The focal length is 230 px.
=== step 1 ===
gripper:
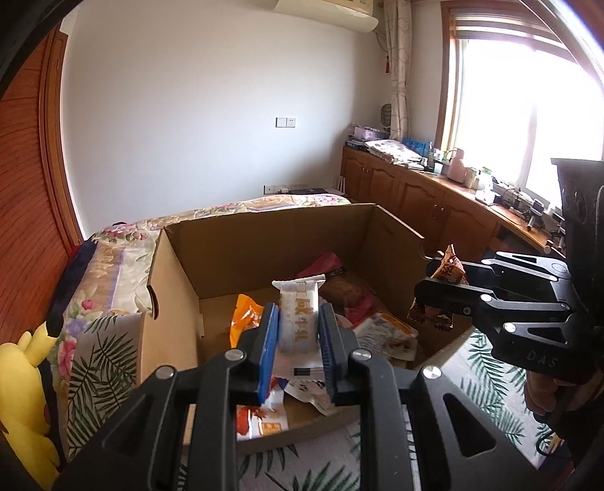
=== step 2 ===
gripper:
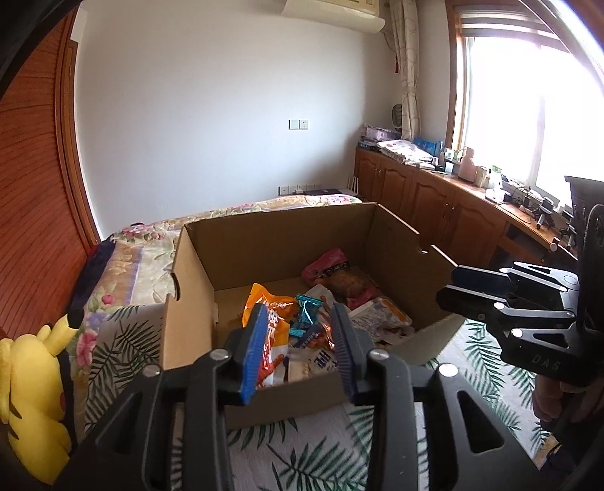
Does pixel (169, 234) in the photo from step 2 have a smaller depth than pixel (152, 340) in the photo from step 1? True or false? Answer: false
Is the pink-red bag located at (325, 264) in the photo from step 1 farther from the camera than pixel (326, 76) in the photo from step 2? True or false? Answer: false
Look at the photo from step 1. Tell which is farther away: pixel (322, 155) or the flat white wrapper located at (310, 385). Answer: pixel (322, 155)
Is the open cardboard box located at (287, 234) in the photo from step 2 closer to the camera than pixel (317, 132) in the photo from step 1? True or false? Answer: true
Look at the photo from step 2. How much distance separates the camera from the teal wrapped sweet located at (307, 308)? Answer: approx. 29.0 cm
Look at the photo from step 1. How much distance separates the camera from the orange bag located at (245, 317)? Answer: approx. 24.1 cm
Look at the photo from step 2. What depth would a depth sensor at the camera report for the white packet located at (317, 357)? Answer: approx. 24.6 cm
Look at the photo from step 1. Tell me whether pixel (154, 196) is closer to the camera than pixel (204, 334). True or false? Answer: false
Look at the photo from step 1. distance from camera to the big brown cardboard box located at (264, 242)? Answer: approx. 30.2 cm
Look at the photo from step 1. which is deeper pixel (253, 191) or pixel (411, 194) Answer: pixel (253, 191)
